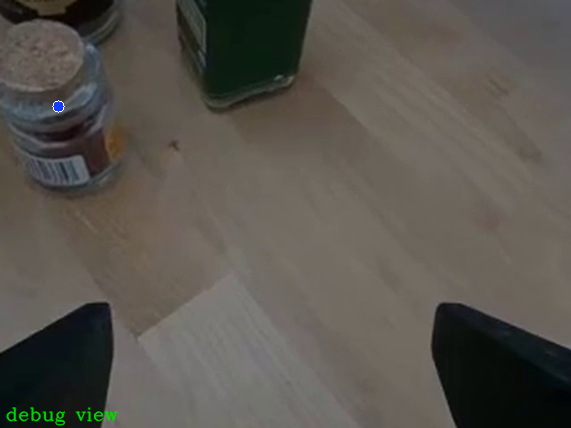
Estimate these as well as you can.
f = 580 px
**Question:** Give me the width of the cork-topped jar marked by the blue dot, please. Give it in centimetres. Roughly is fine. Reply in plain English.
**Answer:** About 4 centimeters.

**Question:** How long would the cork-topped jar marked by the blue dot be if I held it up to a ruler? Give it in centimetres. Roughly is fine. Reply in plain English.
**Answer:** It's about 6 centimeters long.

